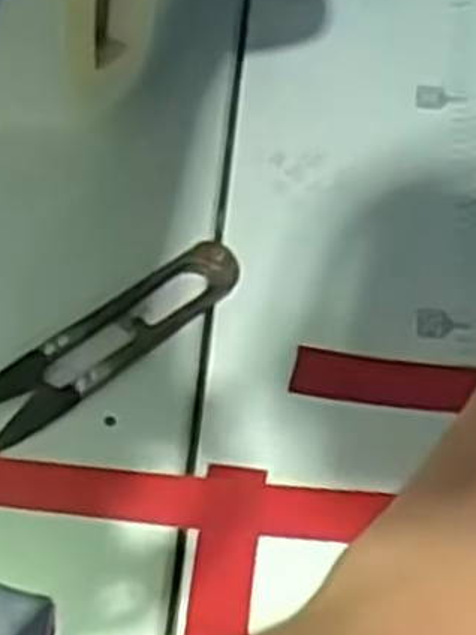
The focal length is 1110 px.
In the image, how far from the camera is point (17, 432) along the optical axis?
1.069ft

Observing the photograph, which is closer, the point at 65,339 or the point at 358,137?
the point at 65,339

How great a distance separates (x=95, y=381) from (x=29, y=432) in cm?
2.5

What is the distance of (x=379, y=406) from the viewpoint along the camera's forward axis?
13.53 inches

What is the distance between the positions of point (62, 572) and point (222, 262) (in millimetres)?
115

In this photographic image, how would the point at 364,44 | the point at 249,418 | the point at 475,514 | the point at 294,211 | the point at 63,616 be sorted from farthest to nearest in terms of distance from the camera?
the point at 364,44
the point at 294,211
the point at 249,418
the point at 63,616
the point at 475,514

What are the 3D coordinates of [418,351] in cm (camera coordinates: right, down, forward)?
(5.7, 1.1, 36.2)

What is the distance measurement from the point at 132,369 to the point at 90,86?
0.325 feet

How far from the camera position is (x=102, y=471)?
0.321 m

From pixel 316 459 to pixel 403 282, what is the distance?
73 mm

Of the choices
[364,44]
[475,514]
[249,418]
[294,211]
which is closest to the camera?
[475,514]

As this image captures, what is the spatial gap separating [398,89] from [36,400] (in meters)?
0.181

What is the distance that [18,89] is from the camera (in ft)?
1.204

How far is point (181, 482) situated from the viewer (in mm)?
321

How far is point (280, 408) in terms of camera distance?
33.8 cm

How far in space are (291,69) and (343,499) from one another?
176 mm

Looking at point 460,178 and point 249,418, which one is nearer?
point 249,418

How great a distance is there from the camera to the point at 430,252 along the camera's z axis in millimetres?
380

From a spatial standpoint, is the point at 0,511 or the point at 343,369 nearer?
the point at 0,511

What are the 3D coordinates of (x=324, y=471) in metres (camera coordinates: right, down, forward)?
(0.025, 0.045, 0.328)

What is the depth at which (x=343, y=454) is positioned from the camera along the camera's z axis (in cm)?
33.2

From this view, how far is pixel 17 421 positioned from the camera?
12.89 inches

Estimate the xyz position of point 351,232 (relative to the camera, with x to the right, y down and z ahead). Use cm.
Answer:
(3.7, -2.7, 38.4)
